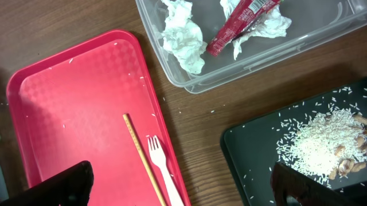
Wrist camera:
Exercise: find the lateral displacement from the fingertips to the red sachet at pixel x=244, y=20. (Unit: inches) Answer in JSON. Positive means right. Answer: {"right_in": 3.8}
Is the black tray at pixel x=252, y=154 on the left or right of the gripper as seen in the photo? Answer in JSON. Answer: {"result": "right"}
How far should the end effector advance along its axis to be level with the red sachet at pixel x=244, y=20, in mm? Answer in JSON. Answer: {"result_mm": 248}
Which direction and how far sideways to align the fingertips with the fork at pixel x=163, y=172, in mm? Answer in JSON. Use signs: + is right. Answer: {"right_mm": -33}
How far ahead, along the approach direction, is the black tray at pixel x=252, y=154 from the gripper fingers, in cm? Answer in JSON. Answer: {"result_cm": 17.7}
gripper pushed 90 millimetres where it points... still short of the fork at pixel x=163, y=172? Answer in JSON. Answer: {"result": true}
